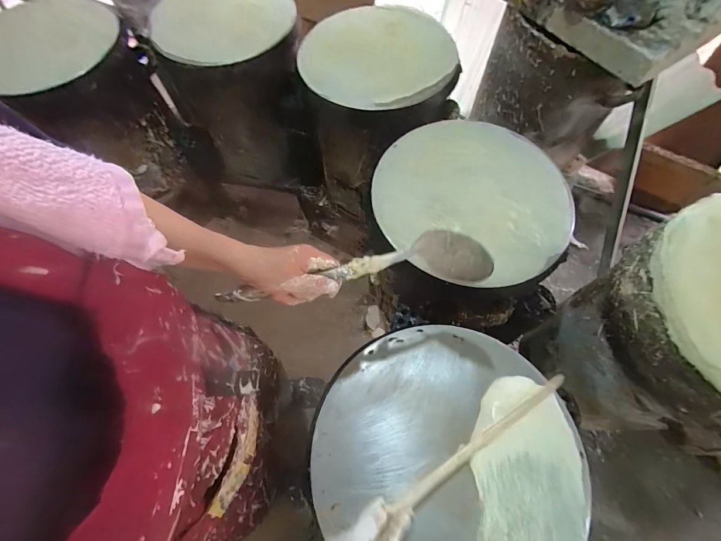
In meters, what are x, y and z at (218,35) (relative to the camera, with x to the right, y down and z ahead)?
(-0.417, -0.691, 1.039)

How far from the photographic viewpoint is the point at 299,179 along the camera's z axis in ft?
4.24

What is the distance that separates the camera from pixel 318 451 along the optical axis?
1.707 feet

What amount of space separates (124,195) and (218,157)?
1166 millimetres

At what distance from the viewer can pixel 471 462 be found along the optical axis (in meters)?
0.50

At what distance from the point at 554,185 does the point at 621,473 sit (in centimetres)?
107.5

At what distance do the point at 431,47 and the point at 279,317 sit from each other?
3.205 feet

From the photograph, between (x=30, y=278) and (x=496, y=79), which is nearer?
(x=30, y=278)

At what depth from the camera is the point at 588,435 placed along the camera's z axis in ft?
4.10

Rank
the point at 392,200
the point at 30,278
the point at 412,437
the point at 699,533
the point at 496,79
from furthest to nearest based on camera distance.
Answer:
the point at 699,533
the point at 496,79
the point at 392,200
the point at 412,437
the point at 30,278

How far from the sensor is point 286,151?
1.20 m

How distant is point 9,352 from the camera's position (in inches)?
6.58

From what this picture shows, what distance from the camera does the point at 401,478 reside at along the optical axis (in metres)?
0.50

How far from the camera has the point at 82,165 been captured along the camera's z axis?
18.9 centimetres

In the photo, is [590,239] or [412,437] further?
[590,239]

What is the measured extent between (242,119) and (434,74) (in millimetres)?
620

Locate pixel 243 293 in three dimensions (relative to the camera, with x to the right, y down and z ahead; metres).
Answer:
(-0.144, 0.028, 0.434)

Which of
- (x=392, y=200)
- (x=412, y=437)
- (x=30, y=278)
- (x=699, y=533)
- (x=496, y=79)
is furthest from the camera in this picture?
(x=699, y=533)

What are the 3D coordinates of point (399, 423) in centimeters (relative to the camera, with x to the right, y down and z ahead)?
(5.9, 23.0, 53.3)

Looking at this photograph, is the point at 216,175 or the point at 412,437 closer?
the point at 412,437

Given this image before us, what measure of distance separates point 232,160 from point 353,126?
576 millimetres

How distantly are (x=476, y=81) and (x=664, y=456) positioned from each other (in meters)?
1.59

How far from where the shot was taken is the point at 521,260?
63.4 centimetres
